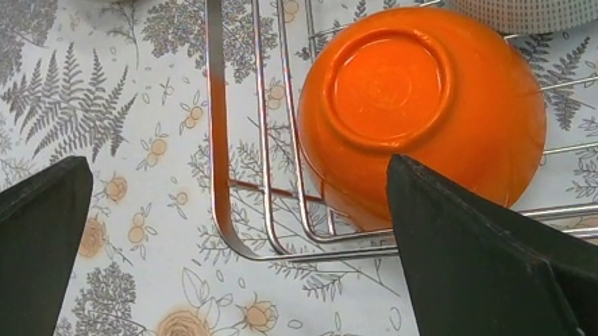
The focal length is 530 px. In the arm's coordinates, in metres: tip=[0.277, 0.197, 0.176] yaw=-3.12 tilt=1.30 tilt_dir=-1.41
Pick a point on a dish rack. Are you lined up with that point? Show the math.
Dish rack: pixel (330, 239)
Where the gripper would land if lowered vertically: (354, 225)
Error right in the image: about -0.010 m
Error up in the image: about -0.006 m
Image right, in the arm's axes = (cos(yaw), sin(yaw)) = (cos(-3.12), sin(-3.12)) = (-1.000, -0.022)
Image up, in the arm's axes = (-sin(yaw), cos(yaw)) = (0.022, -1.000)
Move = error right * image right + error up * image up = -0.010 * (-1.000, -0.022) + (-0.006) * (0.022, -1.000) = (0.010, 0.006) m
New position = tip + move = (0.277, 0.197) + (0.010, 0.006) = (0.287, 0.203) m
Distance to move = sqrt(0.010^2 + 0.006^2) = 0.012 m
Lined up (within 0.02 m)? 0.012 < 0.02, so yes
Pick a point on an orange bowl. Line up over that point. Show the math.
Orange bowl: pixel (423, 84)
Where the gripper would land if lowered vertically: (354, 225)
Error right in the image: about 0.042 m
Error up in the image: about 0.049 m
Image right, in the arm's axes = (cos(yaw), sin(yaw)) = (cos(-3.12), sin(-3.12)) = (-1.000, -0.022)
Image up, in the arm's axes = (-sin(yaw), cos(yaw)) = (0.022, -1.000)
Move = error right * image right + error up * image up = 0.042 * (-1.000, -0.022) + 0.049 * (0.022, -1.000) = (-0.041, -0.050) m
New position = tip + move = (0.277, 0.197) + (-0.041, -0.050) = (0.236, 0.147) m
Distance to move = sqrt((-0.041)^2 + (-0.050)^2) = 0.065 m
Lined up before moving (within 0.02 m)? 0.065 >= 0.02, so no
